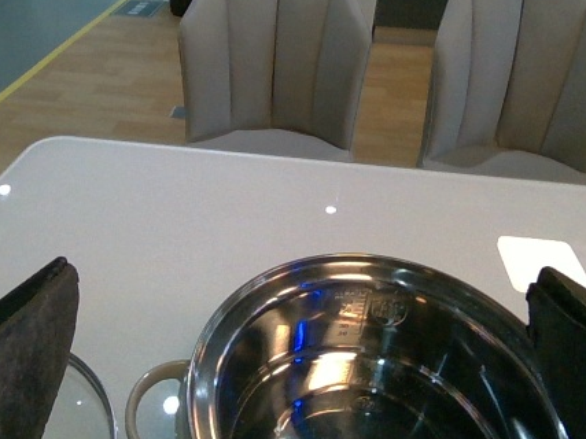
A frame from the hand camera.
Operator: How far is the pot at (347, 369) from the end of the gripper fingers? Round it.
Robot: 36 centimetres.
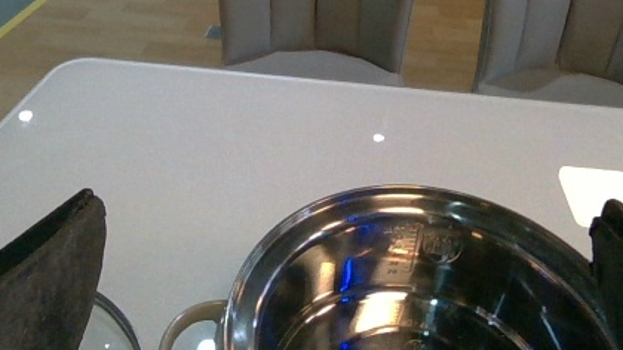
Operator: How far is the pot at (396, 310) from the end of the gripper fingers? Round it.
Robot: 36 centimetres.
